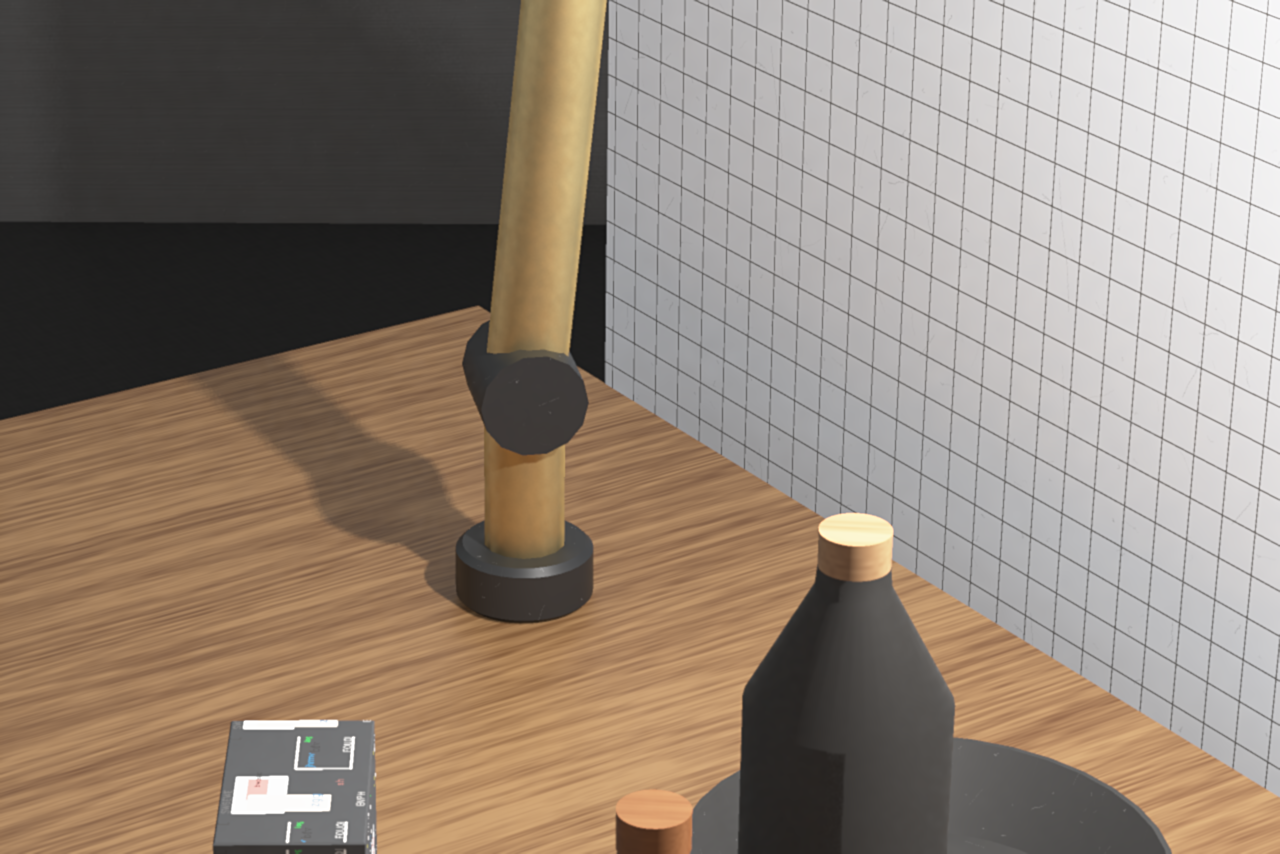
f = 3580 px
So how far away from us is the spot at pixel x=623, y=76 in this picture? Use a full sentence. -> The spot at pixel x=623, y=76 is at a depth of 8.1 ft.
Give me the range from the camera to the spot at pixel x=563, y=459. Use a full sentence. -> The image puts the spot at pixel x=563, y=459 at a depth of 6.6 ft.
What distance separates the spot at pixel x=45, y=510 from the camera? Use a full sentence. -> The range from the camera to the spot at pixel x=45, y=510 is 7.1 ft.
